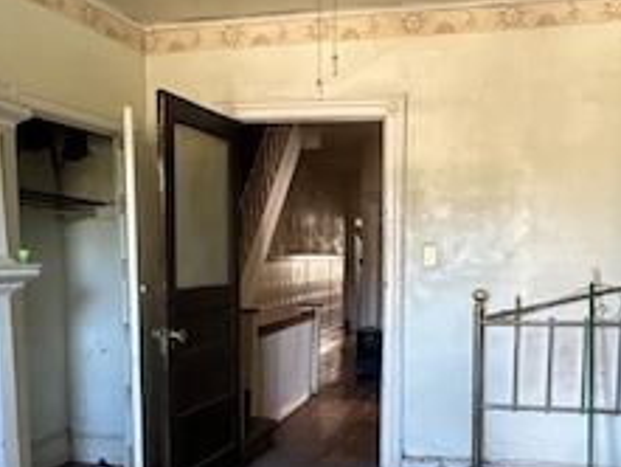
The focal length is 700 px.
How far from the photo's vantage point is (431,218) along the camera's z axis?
3.69 m

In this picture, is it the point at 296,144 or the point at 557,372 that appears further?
the point at 296,144

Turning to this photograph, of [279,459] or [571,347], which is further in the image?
[279,459]

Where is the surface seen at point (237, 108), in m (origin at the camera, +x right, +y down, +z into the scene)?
(-0.39, -0.65, 4.00)

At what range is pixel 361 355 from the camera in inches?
283

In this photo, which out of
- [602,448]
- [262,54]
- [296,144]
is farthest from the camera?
[296,144]

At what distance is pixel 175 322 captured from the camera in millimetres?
3215

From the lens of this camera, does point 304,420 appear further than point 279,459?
Yes

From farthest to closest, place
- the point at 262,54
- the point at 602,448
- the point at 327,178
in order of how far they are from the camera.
the point at 327,178
the point at 262,54
the point at 602,448

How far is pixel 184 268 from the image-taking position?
3.40m

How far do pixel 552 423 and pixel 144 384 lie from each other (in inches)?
79.9

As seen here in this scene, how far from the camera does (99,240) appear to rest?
4.09 metres

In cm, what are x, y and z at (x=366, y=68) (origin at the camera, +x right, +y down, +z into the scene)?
(30, -82, 383)

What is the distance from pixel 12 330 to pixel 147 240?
811mm

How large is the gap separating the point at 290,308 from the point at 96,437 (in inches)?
92.8

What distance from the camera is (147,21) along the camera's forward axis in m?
4.06

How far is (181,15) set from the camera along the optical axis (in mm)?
3975

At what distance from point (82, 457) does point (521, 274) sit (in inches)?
106

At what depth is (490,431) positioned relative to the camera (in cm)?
354

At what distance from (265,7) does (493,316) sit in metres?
1.96

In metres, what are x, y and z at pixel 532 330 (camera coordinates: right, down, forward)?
(1.14, 0.51, 3.52)

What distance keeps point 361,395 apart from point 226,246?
2.80 m

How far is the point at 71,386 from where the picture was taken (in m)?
4.08
